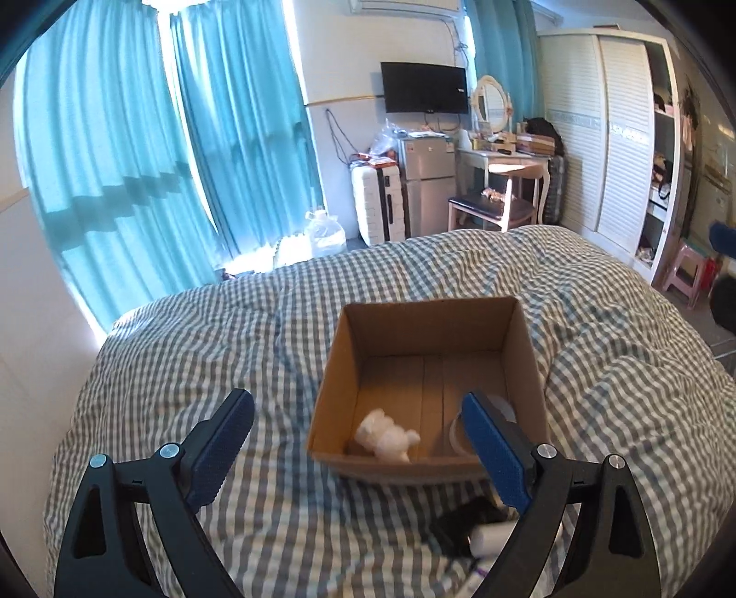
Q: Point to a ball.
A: I don't see any ball in this image.
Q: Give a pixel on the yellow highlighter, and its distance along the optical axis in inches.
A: I don't see a yellow highlighter.
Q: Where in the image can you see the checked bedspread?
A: x=183, y=368
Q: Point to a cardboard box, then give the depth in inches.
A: x=427, y=331, 14 inches
